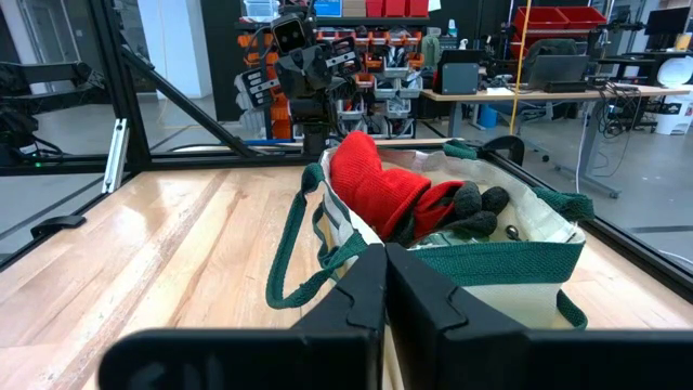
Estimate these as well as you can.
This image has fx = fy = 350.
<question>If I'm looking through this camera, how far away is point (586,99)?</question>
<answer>About 231.8 centimeters.</answer>
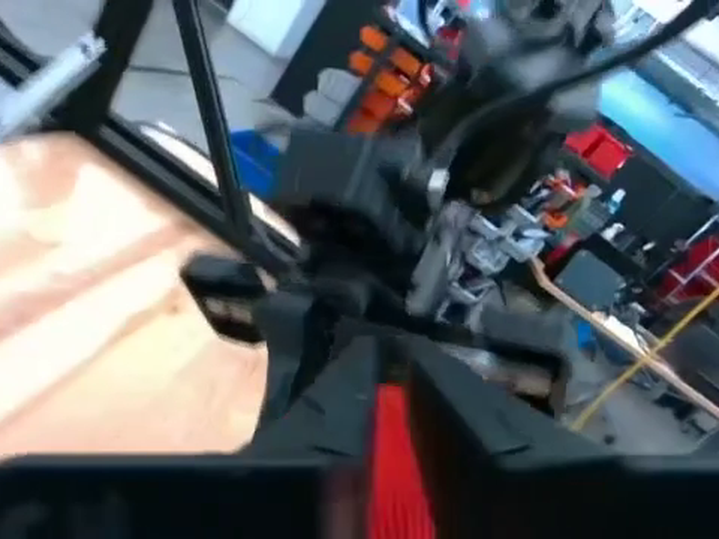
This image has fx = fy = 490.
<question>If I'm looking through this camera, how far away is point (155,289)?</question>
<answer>About 41.7 centimeters.</answer>
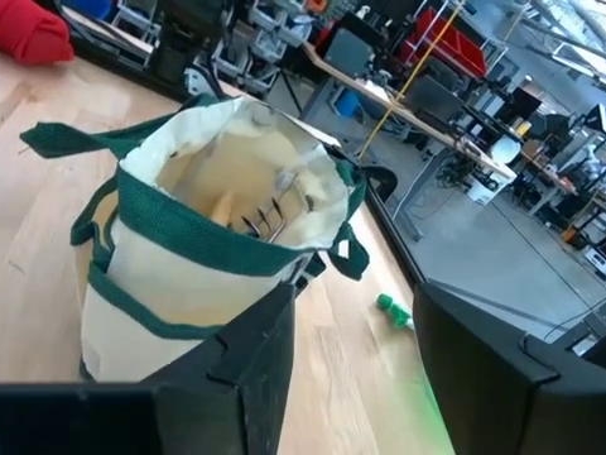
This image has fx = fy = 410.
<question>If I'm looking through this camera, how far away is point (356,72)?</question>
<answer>About 224.3 centimeters.</answer>
